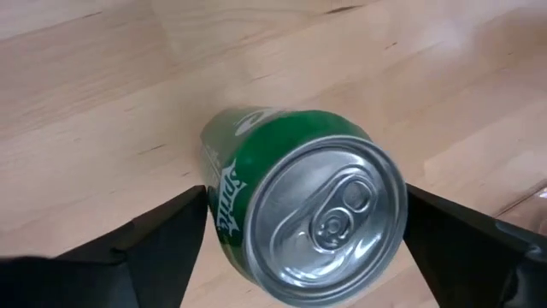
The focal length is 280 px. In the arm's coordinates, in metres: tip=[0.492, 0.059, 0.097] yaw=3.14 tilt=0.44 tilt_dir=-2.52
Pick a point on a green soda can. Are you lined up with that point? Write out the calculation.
Green soda can: pixel (291, 205)
Going straight down, the gripper lands at: (297, 201)
Offset right in the picture: about -0.011 m
Offset up in the picture: about 0.005 m
Picture right, in the arm's axes = (cos(yaw), sin(yaw)) = (cos(3.14), sin(3.14)) = (-1.000, 0.002)
Picture up, in the arm's axes = (-sin(yaw), cos(yaw)) = (-0.002, -1.000)
Move = offset right * picture right + offset up * picture up = -0.011 * (-1.000, 0.002) + 0.005 * (-0.002, -1.000) = (0.011, -0.005) m
New position = tip + move = (0.492, 0.059) + (0.011, -0.005) = (0.503, 0.054) m
Distance to move = sqrt(0.011^2 + (-0.005)^2) = 0.012 m
Lined up (within 0.02 m)? 0.012 < 0.02, so yes
